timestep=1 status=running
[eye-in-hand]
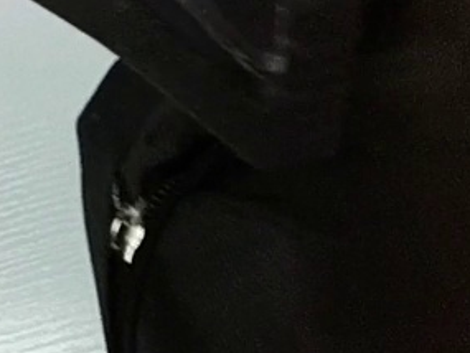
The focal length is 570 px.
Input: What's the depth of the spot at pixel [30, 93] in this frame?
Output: About 223 millimeters.
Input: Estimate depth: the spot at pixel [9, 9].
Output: Approximately 231 millimeters.
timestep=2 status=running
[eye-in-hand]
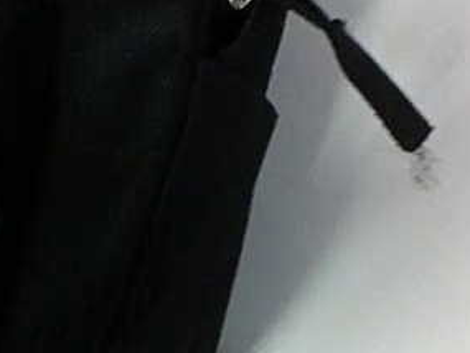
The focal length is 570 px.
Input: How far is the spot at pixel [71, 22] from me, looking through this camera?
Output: It's 124 millimeters away.
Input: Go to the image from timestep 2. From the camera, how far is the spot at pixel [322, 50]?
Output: I'd estimate 223 millimeters.
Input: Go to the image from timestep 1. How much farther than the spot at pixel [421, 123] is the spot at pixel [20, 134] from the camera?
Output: Roughly 48 millimeters farther from the camera.
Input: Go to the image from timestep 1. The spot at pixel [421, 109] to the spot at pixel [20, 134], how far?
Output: My estimate is 153 millimeters.
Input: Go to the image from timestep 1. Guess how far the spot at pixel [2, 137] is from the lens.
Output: Roughly 217 millimeters from the viewpoint.
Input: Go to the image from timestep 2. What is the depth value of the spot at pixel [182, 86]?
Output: It's roughly 116 millimeters from the lens.
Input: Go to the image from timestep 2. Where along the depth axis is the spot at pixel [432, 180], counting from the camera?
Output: Roughly 214 millimeters.
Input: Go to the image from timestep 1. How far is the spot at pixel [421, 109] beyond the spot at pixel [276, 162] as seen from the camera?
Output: Looks like 81 millimeters.
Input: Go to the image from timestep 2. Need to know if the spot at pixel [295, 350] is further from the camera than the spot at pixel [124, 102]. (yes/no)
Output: yes
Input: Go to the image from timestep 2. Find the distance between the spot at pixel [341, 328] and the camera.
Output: Roughly 217 millimeters from the viewpoint.
